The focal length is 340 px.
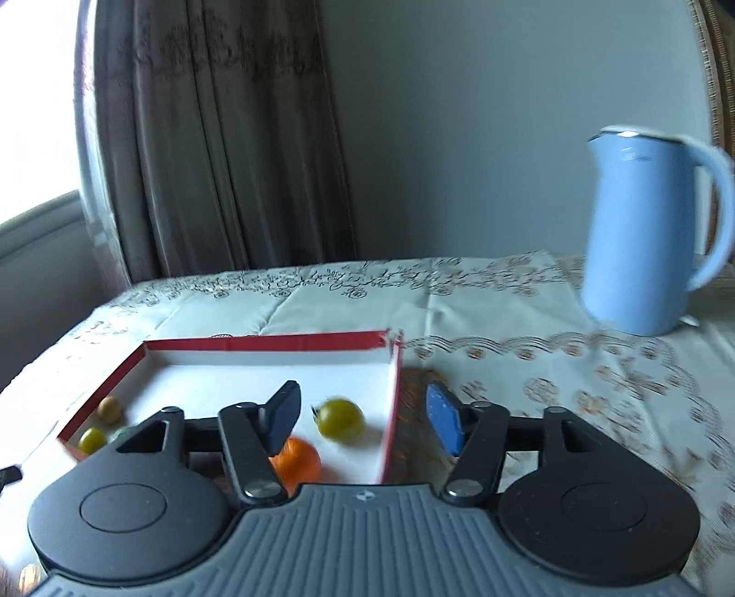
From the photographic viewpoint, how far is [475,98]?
0.840 m

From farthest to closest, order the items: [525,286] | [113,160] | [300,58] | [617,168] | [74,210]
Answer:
[300,58] → [74,210] → [113,160] → [525,286] → [617,168]

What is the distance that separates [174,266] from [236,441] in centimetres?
84.2

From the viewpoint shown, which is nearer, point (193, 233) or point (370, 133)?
point (193, 233)

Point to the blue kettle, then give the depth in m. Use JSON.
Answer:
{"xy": [643, 234], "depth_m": 0.270}

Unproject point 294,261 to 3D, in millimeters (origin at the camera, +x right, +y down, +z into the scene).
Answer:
(-241, -154, 1181)

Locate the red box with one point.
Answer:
[388,413]

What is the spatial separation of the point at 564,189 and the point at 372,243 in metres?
0.732

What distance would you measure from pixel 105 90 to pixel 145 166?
24.7cm

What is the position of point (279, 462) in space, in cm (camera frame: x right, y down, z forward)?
(-5.4, 9.9, 19.9)

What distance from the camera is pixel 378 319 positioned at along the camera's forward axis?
0.417 meters

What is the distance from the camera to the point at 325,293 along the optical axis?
495 mm

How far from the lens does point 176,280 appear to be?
2.162ft

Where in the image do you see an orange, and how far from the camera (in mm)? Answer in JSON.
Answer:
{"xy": [296, 462], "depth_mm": 202}

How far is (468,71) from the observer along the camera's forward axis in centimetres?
80.7

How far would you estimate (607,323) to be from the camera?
329mm

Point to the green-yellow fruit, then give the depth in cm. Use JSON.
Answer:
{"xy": [341, 419], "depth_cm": 23.9}

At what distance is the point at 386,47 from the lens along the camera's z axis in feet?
2.981

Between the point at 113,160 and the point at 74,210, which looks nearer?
the point at 113,160

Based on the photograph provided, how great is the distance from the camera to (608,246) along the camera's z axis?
314 millimetres

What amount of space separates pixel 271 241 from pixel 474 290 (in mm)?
735
